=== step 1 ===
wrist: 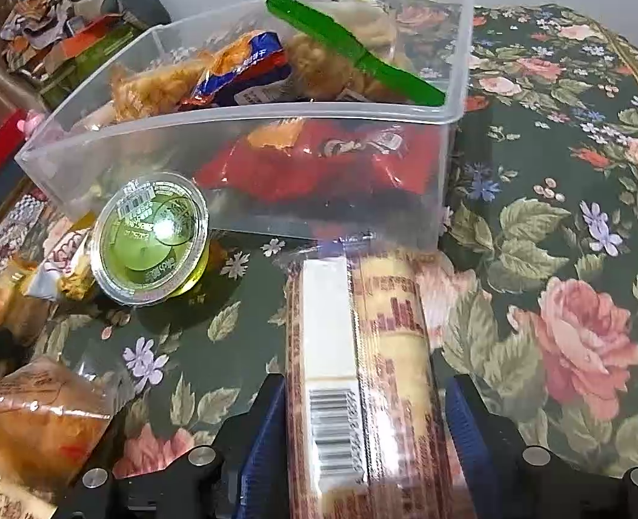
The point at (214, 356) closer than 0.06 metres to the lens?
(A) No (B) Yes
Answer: (A) No
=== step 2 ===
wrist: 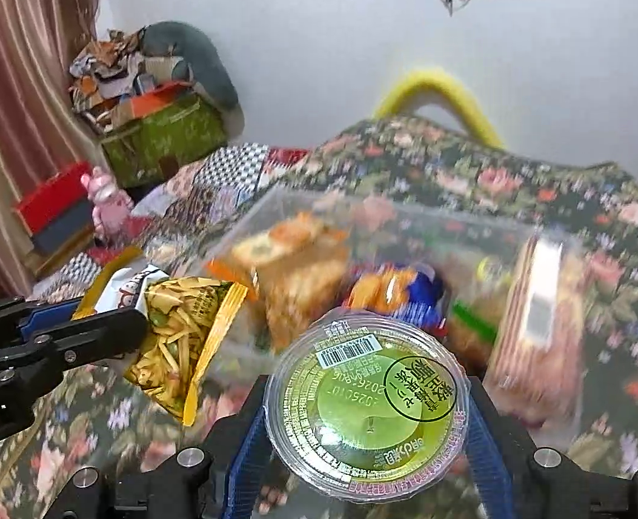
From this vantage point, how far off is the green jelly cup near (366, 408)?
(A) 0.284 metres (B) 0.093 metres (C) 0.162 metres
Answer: (B) 0.093 metres
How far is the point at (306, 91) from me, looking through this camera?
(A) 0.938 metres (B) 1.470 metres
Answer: (B) 1.470 metres
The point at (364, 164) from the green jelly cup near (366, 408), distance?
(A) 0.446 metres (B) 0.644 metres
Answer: (A) 0.446 metres
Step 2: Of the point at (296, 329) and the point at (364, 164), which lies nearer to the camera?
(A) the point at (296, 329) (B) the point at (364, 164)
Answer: (A) the point at (296, 329)
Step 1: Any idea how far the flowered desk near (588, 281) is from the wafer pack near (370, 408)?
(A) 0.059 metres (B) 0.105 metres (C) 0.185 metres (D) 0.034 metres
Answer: (B) 0.105 metres
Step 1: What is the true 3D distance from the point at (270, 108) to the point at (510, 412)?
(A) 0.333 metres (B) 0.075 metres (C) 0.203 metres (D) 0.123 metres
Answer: (D) 0.123 metres
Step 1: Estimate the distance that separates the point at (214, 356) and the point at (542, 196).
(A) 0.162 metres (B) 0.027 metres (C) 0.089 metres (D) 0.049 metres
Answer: (A) 0.162 metres
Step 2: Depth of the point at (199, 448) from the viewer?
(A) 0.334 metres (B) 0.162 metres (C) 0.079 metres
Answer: (C) 0.079 metres
